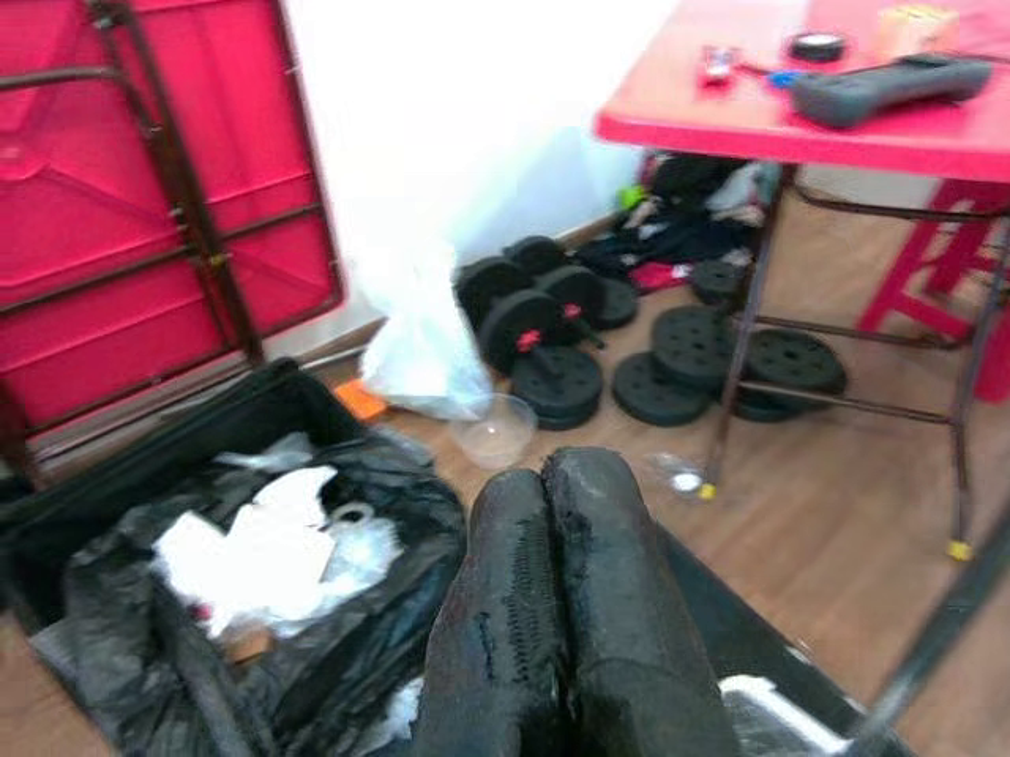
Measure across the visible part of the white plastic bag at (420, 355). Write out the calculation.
Actual size: about 32.4 cm
Edge pixels: (393, 257), (437, 416)
Size in pixels = sqrt((437 - 393)^2 + (416 - 257)^2) = 165 px
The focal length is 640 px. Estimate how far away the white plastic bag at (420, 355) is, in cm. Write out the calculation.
Depth = focal length * actual size / size in pixels = 640 * 32.4 / 165 = 125.7 cm
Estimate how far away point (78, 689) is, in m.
0.665
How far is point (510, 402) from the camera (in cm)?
125.0
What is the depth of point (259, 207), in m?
1.064
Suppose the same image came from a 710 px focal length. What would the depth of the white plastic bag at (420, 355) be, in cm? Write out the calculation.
Depth = focal length * actual size / size in pixels = 710 * 32.4 / 165 = 139.4 cm
